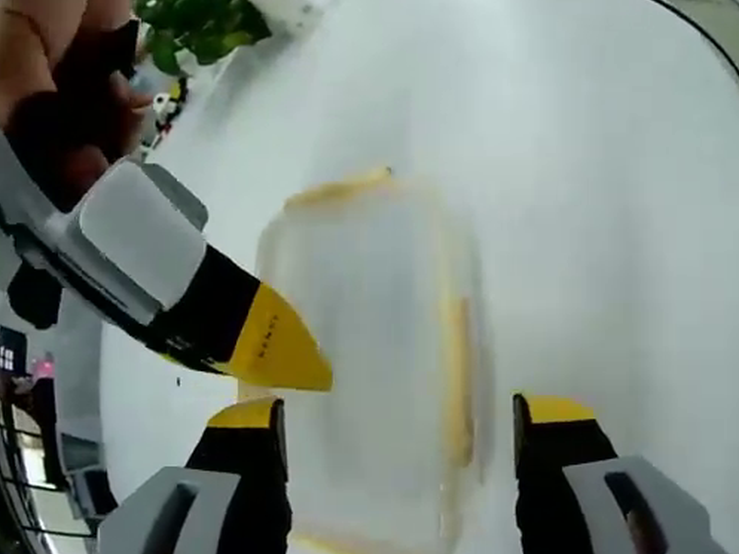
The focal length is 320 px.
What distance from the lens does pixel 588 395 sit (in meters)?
0.12

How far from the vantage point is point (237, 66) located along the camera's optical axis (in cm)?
50.7

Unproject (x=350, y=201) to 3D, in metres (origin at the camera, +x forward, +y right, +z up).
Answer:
(0.231, -0.015, 0.056)

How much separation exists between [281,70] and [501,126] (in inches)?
13.78

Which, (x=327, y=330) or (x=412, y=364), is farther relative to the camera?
(x=327, y=330)

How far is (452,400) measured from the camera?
0.16m

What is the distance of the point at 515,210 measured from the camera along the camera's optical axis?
165 mm

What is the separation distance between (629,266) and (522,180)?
0.268ft

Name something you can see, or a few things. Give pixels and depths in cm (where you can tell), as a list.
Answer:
- clear plastic container (362, 355)
- white table (616, 223): 13.1 cm

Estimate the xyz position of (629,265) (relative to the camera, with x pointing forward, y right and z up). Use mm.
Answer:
(124, 135, 3)

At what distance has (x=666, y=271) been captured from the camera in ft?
0.36

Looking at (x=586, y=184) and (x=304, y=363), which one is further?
(x=586, y=184)

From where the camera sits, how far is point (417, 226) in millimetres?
197

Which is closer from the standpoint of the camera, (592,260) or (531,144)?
(592,260)

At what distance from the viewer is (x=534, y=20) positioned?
0.18 meters

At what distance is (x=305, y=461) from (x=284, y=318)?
0.17m

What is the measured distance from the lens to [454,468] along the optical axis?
0.15 meters

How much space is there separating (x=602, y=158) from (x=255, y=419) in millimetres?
214
